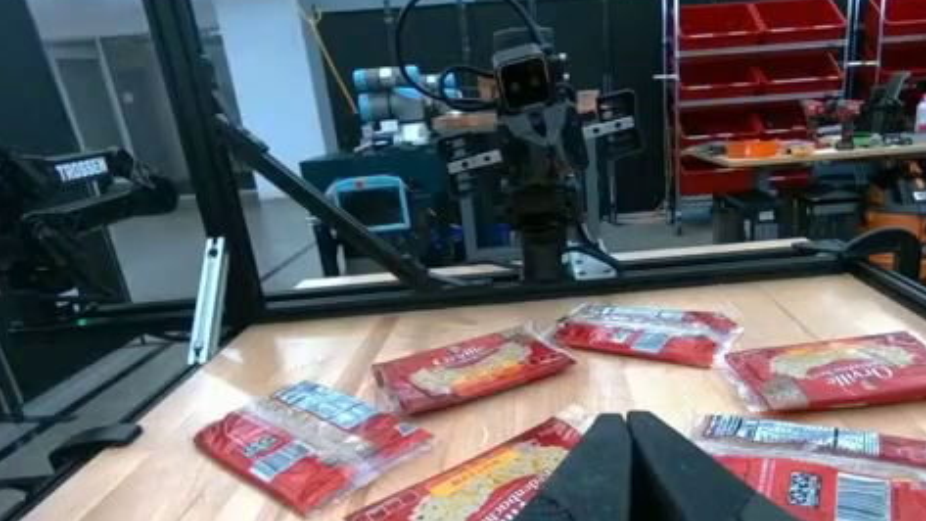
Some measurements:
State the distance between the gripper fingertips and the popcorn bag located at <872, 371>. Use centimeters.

43.2 cm

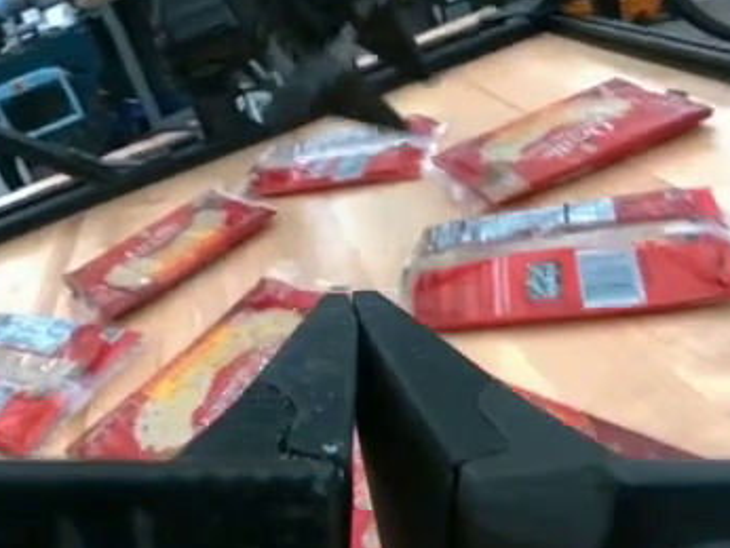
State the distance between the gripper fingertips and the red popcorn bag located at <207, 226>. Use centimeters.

43.9 cm

